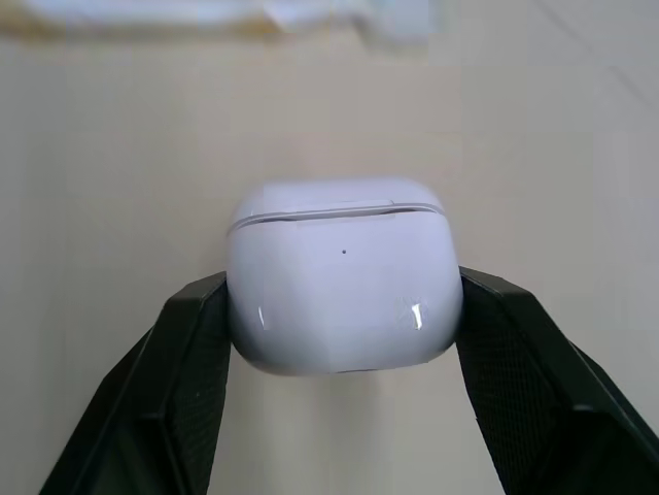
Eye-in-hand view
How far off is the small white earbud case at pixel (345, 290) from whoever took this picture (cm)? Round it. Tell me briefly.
Looks like 8 centimeters.
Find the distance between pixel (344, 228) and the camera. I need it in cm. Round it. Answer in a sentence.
The depth is 8 centimeters.
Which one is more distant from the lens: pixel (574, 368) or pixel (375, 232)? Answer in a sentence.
It's pixel (375, 232).
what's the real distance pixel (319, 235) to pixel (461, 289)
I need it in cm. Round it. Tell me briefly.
~3 centimeters
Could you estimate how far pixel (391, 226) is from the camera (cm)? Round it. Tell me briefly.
8 centimeters or so.
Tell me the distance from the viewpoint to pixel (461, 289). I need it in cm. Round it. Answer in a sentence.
I'd estimate 9 centimeters.
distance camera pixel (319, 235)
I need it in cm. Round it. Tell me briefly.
Approximately 8 centimeters.
